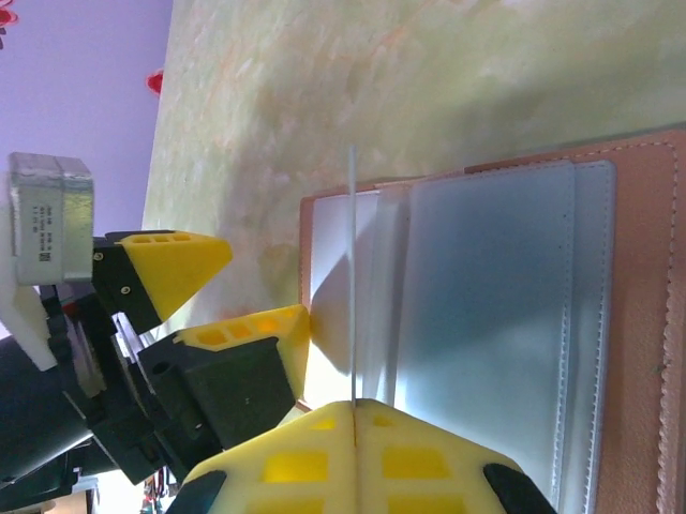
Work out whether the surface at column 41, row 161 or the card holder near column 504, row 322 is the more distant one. The surface at column 41, row 161
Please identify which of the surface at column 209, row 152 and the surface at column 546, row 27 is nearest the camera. The surface at column 546, row 27
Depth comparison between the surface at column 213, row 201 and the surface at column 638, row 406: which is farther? The surface at column 213, row 201
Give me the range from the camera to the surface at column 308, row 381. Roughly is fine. 0.20m
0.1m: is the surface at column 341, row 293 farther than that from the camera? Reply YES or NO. YES
